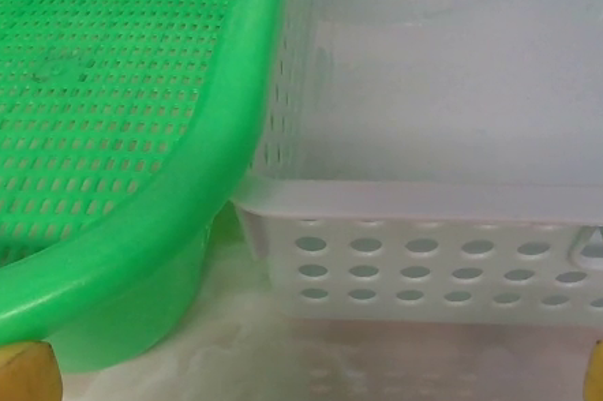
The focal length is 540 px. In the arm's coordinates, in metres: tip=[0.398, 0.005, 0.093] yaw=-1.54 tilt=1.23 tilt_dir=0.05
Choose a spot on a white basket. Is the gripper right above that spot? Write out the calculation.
White basket: at (509, 138)
Going straight down, the gripper lands: below the picture
Gap right in the picture ≈ 0.082 m
Gap up in the picture ≈ 0.138 m
Picture right, in the arm's axes = (cos(yaw), sin(yaw)) = (cos(-1.54), sin(-1.54)) = (0.031, -1.000)
Picture up, in the arm's axes = (-sin(yaw), cos(yaw)) = (1.000, 0.031)
Move = gap right * picture right + gap up * picture up = 0.082 * (0.031, -1.000) + 0.138 * (1.000, 0.031) = (0.141, -0.078) m
Target = tip + move = (0.398, 0.005) + (0.141, -0.078) = (0.539, -0.073) m
Distance to move = sqrt(0.141^2 + (-0.078)^2) = 0.161 m
Lined up (within 0.02 m)? 0.161 >= 0.02, so no
